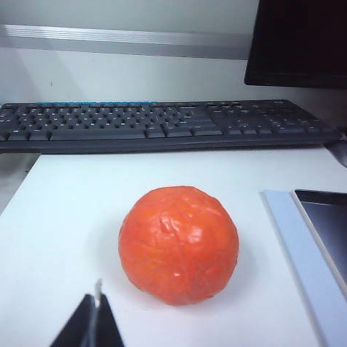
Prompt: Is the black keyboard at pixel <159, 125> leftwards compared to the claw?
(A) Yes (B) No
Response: (B)

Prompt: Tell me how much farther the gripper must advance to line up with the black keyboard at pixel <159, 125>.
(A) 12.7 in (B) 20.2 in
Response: (A)

